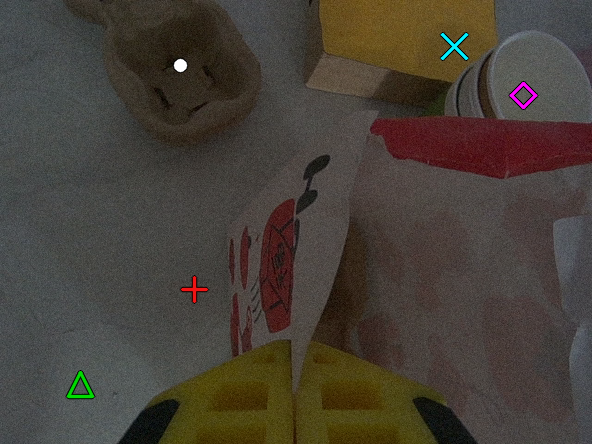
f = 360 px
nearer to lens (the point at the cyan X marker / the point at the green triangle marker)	point at the green triangle marker
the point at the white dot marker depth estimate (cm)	31.2
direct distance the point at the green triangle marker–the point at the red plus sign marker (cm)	11.3
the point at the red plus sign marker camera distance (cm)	31.3
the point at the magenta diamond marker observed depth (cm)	25.8
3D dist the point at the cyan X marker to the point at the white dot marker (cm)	27.1
